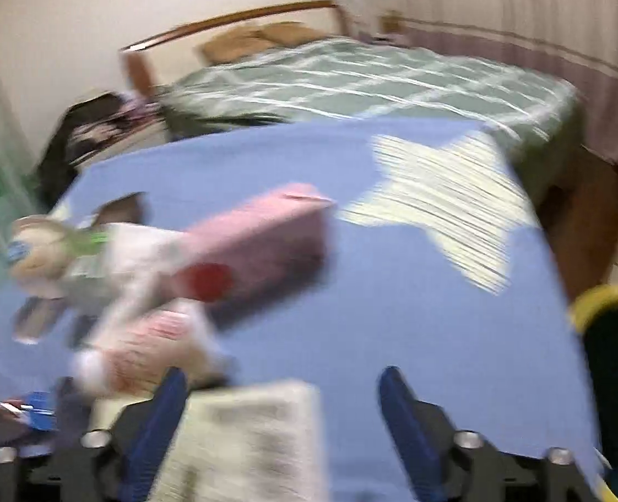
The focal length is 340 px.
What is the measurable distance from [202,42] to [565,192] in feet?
8.544

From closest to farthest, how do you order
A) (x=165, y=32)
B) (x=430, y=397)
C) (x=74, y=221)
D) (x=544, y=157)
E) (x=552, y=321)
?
(x=430, y=397), (x=552, y=321), (x=74, y=221), (x=544, y=157), (x=165, y=32)

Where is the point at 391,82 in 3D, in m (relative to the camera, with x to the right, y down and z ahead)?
(0.368, -0.737, 1.320)

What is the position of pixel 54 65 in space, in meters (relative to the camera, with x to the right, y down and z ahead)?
(-1.618, -1.305, 1.509)

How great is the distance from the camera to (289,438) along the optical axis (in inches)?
5.05

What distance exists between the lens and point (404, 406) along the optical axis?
8.5 cm

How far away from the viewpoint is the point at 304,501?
0.107 m

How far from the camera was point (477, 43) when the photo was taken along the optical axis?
2.280 meters

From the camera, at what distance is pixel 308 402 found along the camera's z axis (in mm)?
142

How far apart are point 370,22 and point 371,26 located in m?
0.044

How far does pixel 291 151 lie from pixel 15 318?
0.377 m

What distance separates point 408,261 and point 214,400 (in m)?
0.167

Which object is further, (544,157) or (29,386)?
(544,157)

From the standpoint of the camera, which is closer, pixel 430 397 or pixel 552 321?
pixel 430 397

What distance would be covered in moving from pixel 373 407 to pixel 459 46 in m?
3.267

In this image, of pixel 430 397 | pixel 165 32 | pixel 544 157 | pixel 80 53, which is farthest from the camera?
pixel 165 32

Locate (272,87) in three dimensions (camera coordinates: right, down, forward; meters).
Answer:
(-0.162, -0.797, 1.506)

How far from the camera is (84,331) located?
0.235m

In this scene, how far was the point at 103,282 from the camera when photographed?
0.213 m

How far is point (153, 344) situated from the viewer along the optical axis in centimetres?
16.3

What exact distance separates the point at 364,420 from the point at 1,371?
328 mm

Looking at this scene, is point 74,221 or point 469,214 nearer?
point 469,214

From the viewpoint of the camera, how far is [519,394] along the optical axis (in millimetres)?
152
